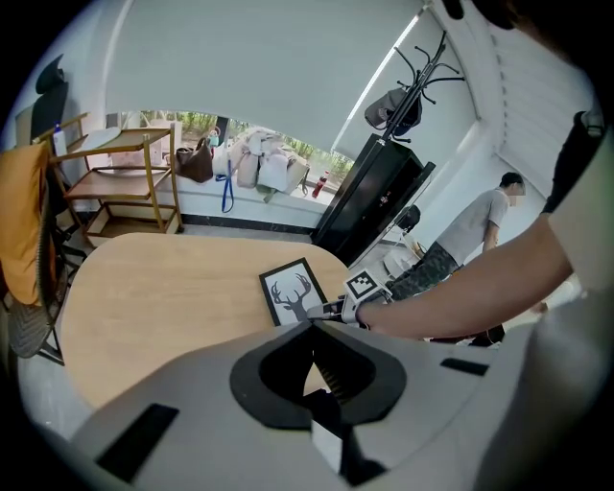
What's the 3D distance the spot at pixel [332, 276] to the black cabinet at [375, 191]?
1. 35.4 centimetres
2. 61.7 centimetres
2.
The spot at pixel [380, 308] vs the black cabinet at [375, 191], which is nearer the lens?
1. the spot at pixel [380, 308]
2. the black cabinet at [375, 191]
1.
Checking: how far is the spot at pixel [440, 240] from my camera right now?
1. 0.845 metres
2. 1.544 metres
1.
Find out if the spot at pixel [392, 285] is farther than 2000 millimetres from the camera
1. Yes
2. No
2.
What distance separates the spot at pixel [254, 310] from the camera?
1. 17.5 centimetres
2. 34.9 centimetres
2.
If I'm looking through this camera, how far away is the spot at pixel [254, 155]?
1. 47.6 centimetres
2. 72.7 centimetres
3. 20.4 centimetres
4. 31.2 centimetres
2.
